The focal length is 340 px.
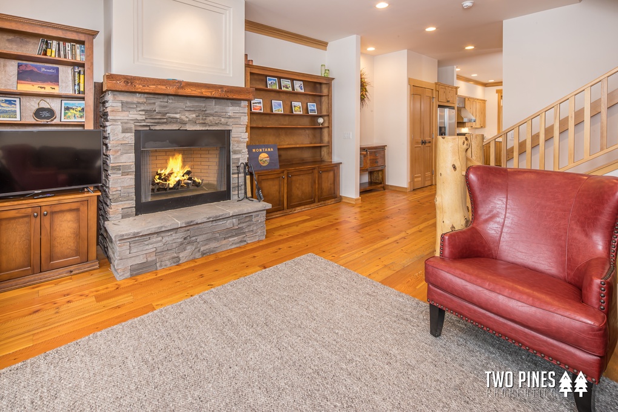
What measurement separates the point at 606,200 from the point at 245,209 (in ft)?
9.73

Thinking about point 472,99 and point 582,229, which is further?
point 472,99

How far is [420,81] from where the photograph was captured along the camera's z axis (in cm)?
693

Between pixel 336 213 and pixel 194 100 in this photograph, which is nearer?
pixel 194 100

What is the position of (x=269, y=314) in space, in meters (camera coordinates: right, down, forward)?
(-0.27, 0.74, 2.31)

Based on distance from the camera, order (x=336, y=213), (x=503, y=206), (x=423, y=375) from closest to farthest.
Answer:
1. (x=423, y=375)
2. (x=503, y=206)
3. (x=336, y=213)

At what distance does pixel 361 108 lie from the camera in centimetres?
694

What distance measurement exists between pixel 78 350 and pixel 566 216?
112 inches

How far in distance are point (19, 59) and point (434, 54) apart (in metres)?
6.78

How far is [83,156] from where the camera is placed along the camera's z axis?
9.82 feet

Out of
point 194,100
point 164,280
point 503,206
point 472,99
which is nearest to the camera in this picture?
point 503,206

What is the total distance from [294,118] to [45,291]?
415cm

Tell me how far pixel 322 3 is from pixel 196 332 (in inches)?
156

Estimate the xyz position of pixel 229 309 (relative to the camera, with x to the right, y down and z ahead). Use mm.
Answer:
(-557, 727, 2363)

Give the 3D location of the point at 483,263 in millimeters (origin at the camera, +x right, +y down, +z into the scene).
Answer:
(1012, 336, 1962)

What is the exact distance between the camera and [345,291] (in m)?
2.63

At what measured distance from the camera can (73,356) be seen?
1859 mm

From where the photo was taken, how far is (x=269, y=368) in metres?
1.76

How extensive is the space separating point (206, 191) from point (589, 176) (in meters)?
3.44

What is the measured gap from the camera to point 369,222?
460 cm

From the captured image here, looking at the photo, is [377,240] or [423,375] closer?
[423,375]

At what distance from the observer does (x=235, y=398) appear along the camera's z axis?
1.56 meters

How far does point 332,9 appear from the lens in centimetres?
437
